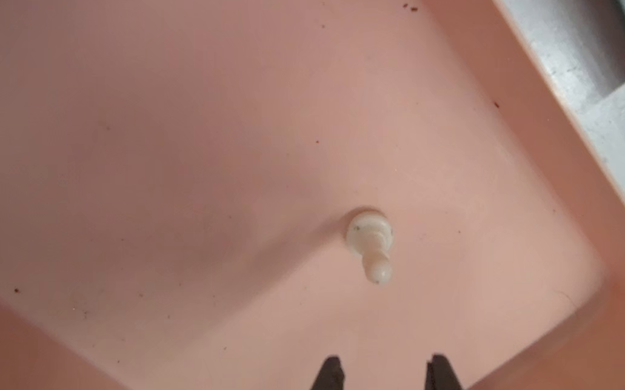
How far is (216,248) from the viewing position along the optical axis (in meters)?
0.148

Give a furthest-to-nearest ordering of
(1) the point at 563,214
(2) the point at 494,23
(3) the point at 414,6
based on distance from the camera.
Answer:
(1) the point at 563,214
(3) the point at 414,6
(2) the point at 494,23

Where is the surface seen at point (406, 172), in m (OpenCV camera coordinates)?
(0.032, -0.007, 0.131)

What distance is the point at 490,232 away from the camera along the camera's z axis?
0.453 ft

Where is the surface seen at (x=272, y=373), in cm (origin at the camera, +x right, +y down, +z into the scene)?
(-1.4, 6.5, 17.1)

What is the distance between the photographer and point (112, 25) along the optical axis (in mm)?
121

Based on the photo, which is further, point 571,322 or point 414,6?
point 571,322

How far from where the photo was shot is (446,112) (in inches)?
4.79

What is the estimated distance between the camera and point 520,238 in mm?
139

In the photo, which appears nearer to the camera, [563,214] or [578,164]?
[578,164]

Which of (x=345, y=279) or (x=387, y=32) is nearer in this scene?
(x=387, y=32)

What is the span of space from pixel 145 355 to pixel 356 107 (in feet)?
0.392

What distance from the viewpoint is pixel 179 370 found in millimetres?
173

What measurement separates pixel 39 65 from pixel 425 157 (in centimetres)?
11.6

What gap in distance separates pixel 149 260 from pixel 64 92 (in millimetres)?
56

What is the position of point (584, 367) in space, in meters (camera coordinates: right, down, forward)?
(0.103, 0.061, 0.144)

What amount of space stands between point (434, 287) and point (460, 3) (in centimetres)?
9.7

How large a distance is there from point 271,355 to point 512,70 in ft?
0.428

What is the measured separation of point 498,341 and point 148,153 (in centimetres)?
14.3

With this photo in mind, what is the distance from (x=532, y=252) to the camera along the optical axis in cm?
14.0

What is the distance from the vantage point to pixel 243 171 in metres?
0.135

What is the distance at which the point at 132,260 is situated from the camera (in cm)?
15.3

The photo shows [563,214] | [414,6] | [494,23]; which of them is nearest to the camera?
[494,23]
